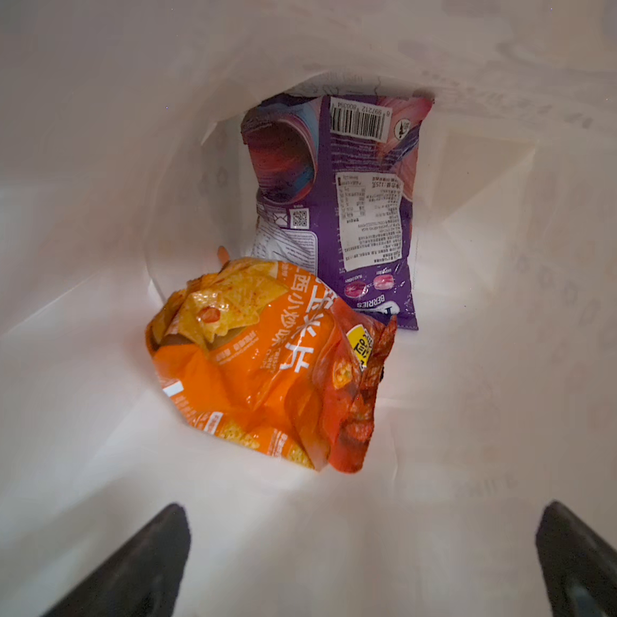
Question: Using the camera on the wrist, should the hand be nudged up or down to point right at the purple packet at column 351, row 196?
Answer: up

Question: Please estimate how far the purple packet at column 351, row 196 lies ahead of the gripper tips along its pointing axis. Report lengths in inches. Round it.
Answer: 7 inches

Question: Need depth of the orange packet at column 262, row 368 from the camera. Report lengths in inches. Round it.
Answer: 7 inches

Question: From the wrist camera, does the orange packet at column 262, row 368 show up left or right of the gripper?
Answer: left

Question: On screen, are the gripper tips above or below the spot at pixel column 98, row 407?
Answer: below

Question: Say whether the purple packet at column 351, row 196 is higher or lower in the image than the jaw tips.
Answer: higher

